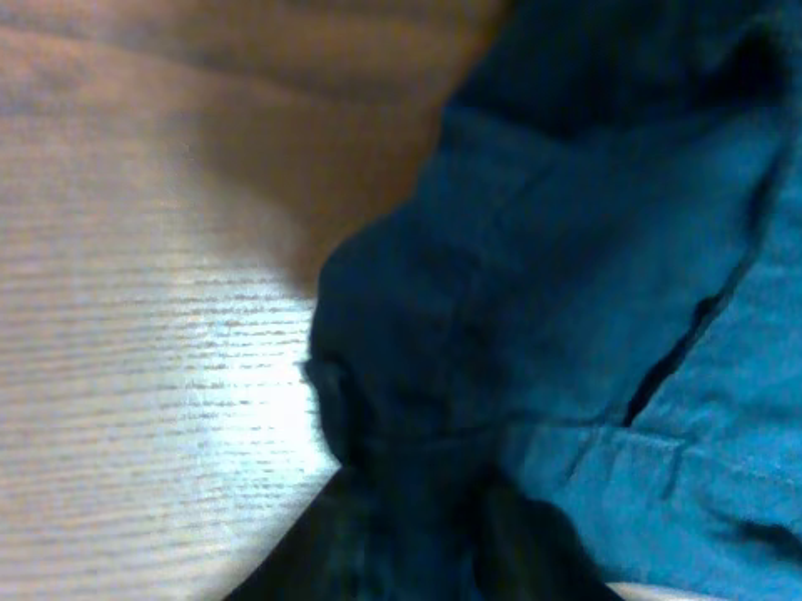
The along-axis distance from the fingertips to the navy trousers @ (669,334) works out to 0.067 metres.
The lateral offset of the navy trousers @ (669,334) from the gripper fingertips is 0.073 metres right.
